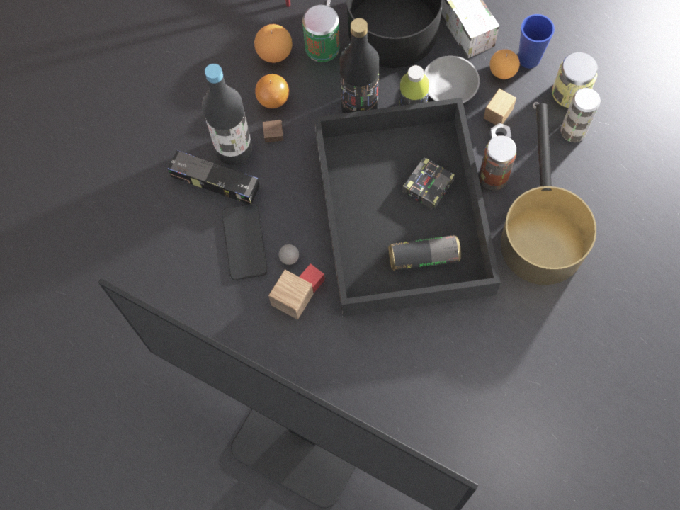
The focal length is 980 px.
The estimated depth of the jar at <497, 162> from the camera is 1.88 m.
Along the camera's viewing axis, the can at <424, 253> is 1.89 m out.
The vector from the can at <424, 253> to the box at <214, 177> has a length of 0.45 m.
